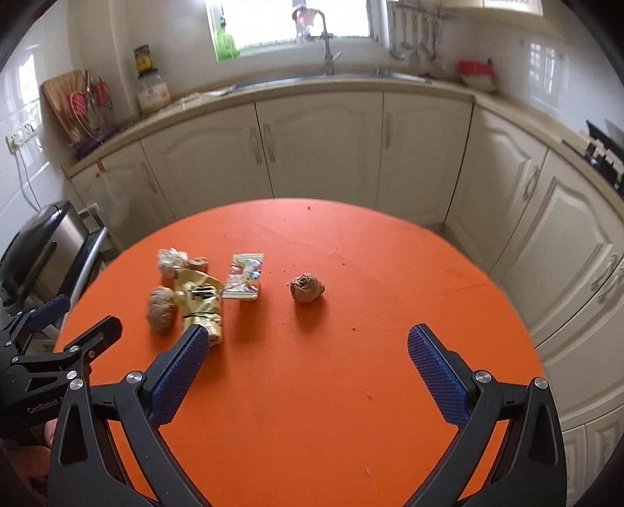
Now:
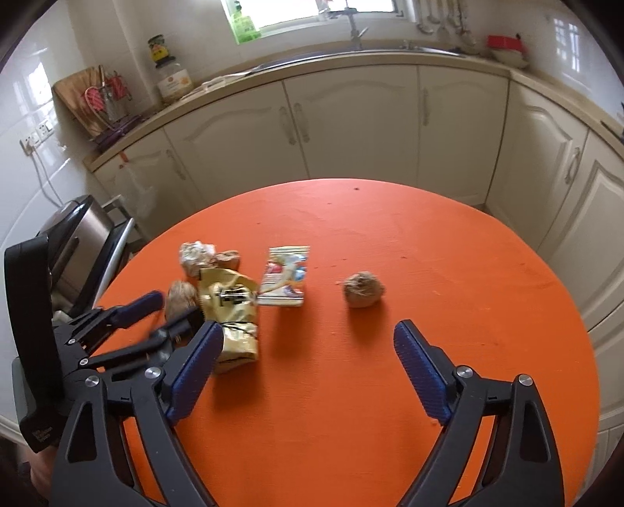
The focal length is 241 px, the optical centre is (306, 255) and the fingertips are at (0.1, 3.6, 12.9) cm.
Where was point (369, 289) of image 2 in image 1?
[310, 287]
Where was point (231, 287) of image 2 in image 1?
[201, 285]
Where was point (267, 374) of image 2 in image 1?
[229, 355]
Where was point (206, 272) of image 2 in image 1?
[181, 273]
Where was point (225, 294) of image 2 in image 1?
[196, 290]
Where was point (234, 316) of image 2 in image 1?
[203, 308]
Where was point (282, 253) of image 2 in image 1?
[243, 259]
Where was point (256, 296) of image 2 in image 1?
[221, 293]
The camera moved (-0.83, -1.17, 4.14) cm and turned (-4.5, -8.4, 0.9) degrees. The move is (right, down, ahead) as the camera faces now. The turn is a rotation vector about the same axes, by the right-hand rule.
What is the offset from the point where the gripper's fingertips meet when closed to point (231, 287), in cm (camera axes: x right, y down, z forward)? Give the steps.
Same point in image 1: (201, 285)
Lens distortion: too large to triangulate
Depth ≈ 17.2 cm
Right of the camera ≈ -5.6 cm
Down from the camera ≈ 2.4 cm
Offset = (right, down, depth) − fingertips = (-5.6, 2.4, 17.2) − (0.1, 3.6, 12.9) = (-5.7, -1.2, 4.3) cm
Between the fingers? no
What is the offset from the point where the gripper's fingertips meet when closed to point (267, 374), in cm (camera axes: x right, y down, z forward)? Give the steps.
Same point in image 1: (229, 355)
Lens distortion: noticeable, but triangulation still works here
Corrected for the turn = (229, 355) rotated by (4.5, 8.4, -0.9) degrees = (269, 331)
Disparity in y = 331 − 374 = -43 px
Pixels from centre = 331 − 255 = 76 px
Depth = (focal length × move down − pixels from centre × move ahead) ÷ disparity = (241 × (-1.17) − 76 × 4.14) ÷ (-43) = (-281.97 − 314.64) ÷ (-43) = -596.61 ÷ (-43) = 13.9 cm
Right of the camera ≈ -2.5 cm
Down from the camera ≈ 7.6 cm
Offset = (right, down, depth) − fingertips = (-2.5, 7.6, 13.9) − (0.1, 3.6, 12.9) = (-2.6, 4.0, 1.0) cm
Between the fingers? no
